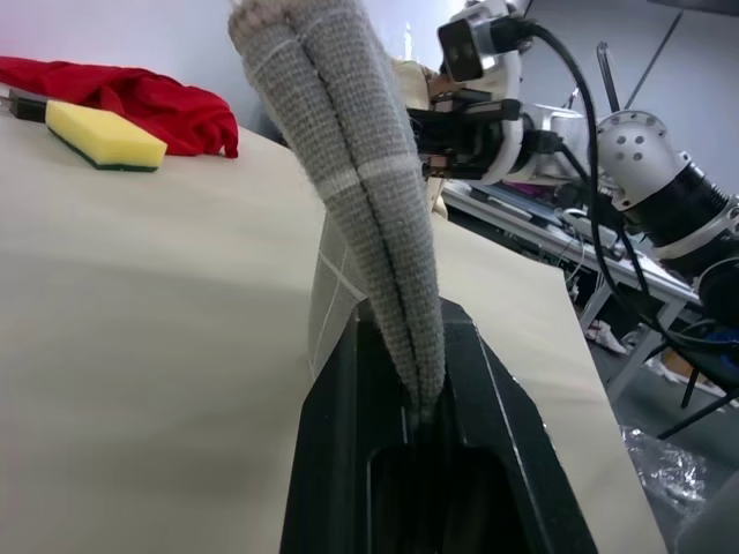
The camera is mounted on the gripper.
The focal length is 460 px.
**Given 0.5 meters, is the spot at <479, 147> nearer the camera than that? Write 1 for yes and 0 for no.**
1

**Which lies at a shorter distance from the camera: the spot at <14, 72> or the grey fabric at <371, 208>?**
The grey fabric at <371, 208> is nearer.

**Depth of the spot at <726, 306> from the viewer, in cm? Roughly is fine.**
Roughly 31 centimeters from the viewpoint.

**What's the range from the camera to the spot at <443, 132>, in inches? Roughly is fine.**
The camera is 11 inches from the spot at <443, 132>.

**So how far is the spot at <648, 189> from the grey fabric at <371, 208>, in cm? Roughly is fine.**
Just about 33 centimeters.

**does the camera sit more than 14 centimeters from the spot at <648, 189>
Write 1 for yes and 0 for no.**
1

